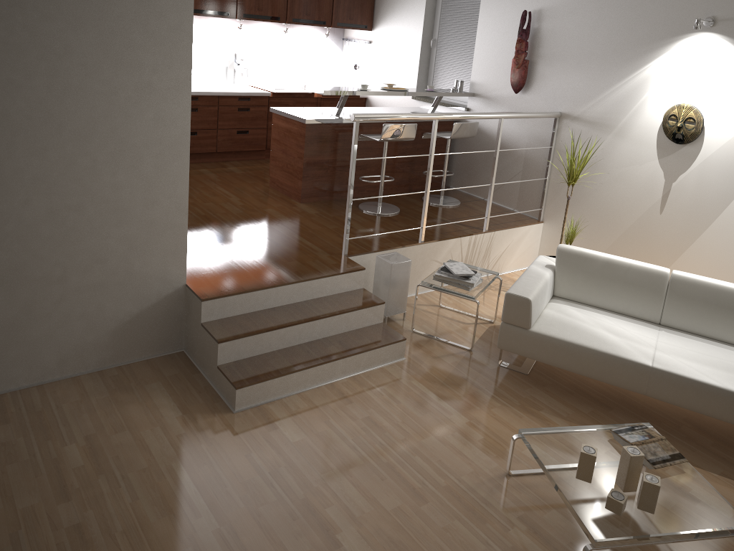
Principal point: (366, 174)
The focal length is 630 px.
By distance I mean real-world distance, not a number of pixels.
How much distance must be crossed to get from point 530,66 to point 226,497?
4574 mm

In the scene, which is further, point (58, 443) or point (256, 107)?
point (256, 107)

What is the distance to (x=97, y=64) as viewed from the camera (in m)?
3.28

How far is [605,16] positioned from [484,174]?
197 cm

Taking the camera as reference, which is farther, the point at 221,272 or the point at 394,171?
the point at 394,171

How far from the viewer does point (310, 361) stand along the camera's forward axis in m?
3.71

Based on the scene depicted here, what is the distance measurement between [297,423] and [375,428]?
16.6 inches

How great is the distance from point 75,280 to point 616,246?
421cm

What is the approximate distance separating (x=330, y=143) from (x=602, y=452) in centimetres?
360

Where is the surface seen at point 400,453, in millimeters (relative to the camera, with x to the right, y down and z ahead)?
(171, 1426, 3214)

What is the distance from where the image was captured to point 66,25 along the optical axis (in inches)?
124

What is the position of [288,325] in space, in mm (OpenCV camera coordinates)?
(-477, 913, 3812)

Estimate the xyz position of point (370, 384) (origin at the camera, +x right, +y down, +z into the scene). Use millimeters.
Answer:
(24, 1271, 3805)

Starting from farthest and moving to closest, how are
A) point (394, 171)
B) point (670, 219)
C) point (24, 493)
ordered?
point (394, 171) → point (670, 219) → point (24, 493)

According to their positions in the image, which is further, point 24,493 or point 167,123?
point 167,123

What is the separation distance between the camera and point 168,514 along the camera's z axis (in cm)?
269

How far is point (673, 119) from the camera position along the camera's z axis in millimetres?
4913

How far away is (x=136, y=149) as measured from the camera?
351 centimetres

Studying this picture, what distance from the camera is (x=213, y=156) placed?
7047 mm

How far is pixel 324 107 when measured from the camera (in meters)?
6.45

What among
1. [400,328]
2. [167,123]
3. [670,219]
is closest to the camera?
[167,123]

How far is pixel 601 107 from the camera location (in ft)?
17.7

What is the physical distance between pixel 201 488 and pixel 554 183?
4.13 metres
